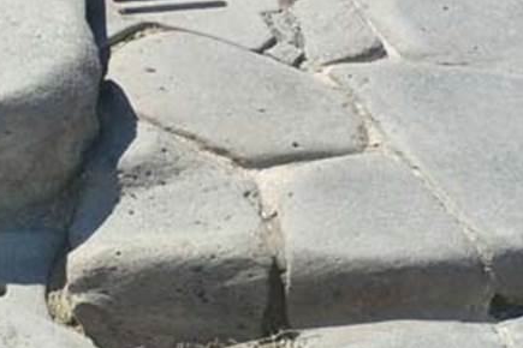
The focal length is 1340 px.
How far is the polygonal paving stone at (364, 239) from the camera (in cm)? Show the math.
Edges: (279, 256), (480, 256)
Real span ≈ 33.2 cm
Apparent span = 480 - 279 = 201 px
Depth = focal length · real span / apparent span = 1340 · 33.2 / 201 = 221.3 cm
